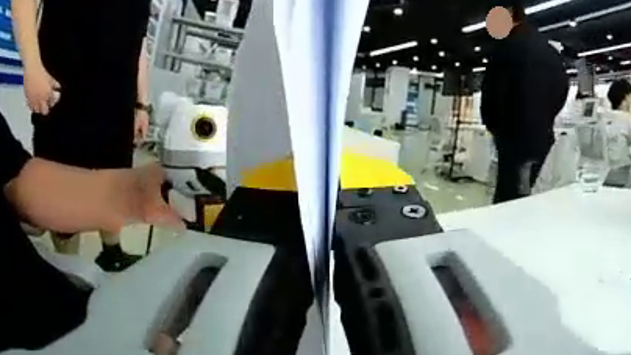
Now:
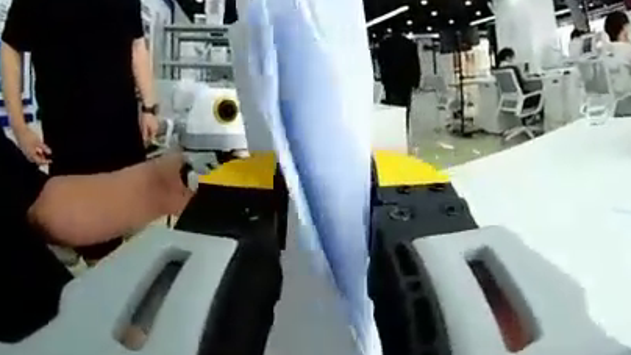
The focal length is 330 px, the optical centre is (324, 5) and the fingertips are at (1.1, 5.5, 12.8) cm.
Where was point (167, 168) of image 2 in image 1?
[148, 176]
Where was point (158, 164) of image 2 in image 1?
[138, 172]
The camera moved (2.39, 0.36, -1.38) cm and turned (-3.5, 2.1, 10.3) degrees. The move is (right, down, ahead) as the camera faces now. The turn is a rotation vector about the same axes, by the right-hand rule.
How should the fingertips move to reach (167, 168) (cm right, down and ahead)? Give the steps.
Same point in image 1: (148, 176)
Lens distortion: too large to triangulate
Depth ≈ 26.9 cm
Right of the camera ≈ -15.3 cm
Down from the camera ≈ 16.0 cm
From the fingertips = (right, down, depth) − fingertips = (-15.3, 16.0, 26.9) − (1.1, 5.5, 12.8) = (-16.4, 10.5, 14.1) cm
Would the fingertips close on that exact spot? no
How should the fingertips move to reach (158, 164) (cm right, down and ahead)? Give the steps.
Same point in image 1: (138, 172)
Lens distortion: too large to triangulate
Depth ≈ 27.5 cm
Right of the camera ≈ -16.7 cm
Down from the camera ≈ 16.2 cm
From the fingertips = (right, down, depth) − fingertips = (-16.7, 16.2, 27.5) − (1.1, 5.5, 12.8) = (-17.8, 10.7, 14.7) cm
Would the fingertips close on that exact spot? no
